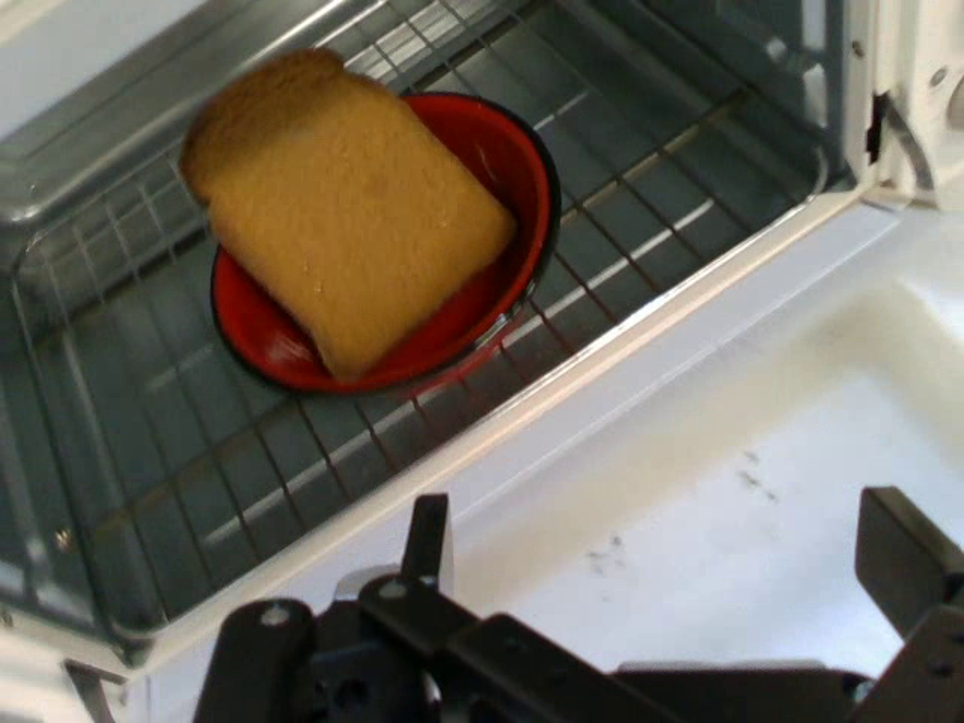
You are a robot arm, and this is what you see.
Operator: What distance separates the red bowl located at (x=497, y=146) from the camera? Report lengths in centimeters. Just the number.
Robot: 39.8
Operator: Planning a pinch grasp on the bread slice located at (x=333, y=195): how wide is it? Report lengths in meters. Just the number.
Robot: 0.133
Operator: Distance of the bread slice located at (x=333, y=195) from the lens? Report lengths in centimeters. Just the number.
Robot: 40.0
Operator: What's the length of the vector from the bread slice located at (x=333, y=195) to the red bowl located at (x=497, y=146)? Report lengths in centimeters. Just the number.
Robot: 7.5
